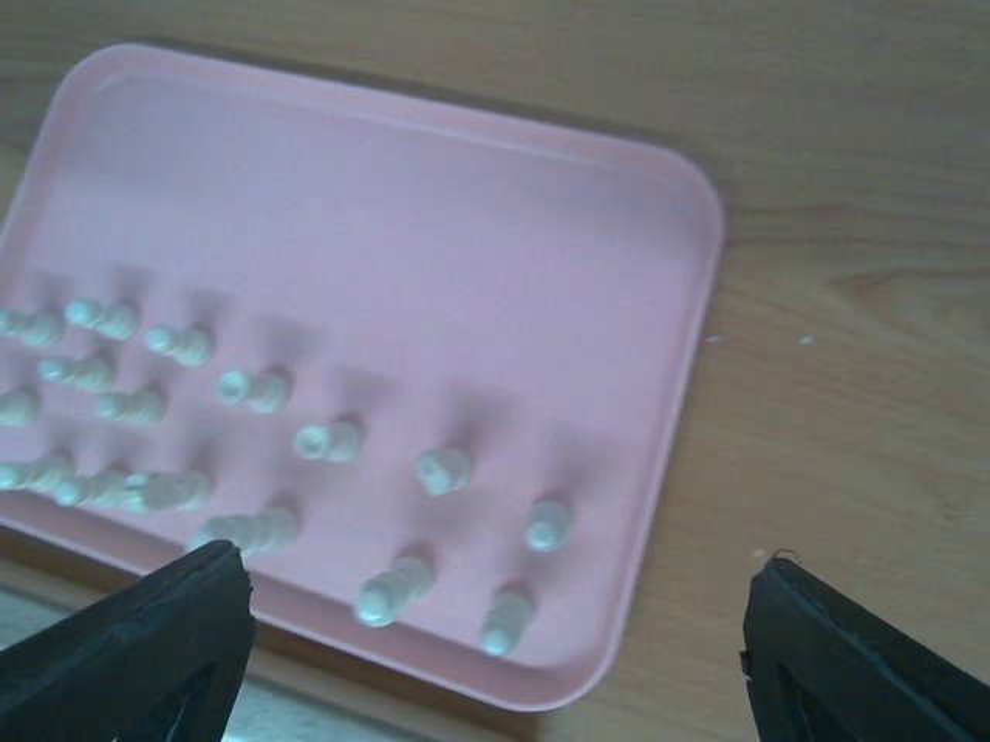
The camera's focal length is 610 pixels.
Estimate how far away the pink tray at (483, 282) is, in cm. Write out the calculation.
Real size ≈ 22.3 cm
Opposite edges: (266, 620), (397, 95)
Apparent size = √((397 - 266)² + (620 - 95)²) = 541 px
Depth = focal length · real size / apparent size = 610 · 22.3 / 541 = 25.1 cm
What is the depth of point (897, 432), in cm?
22.6
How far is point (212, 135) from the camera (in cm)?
27.8
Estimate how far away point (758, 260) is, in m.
0.24
